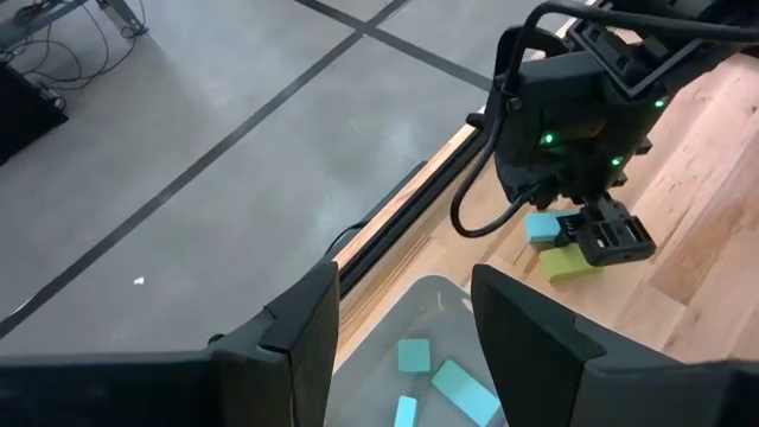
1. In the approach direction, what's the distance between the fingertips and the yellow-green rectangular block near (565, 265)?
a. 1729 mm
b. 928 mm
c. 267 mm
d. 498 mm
c. 267 mm
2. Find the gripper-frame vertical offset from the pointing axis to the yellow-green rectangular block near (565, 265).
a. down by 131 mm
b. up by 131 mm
a. down by 131 mm
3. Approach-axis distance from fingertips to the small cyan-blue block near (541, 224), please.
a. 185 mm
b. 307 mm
b. 307 mm
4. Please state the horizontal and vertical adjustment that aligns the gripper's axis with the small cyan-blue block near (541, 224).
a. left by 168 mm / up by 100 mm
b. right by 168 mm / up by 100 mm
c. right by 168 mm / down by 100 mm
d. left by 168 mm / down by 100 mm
c. right by 168 mm / down by 100 mm
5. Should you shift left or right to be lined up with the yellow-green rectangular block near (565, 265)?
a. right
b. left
a. right
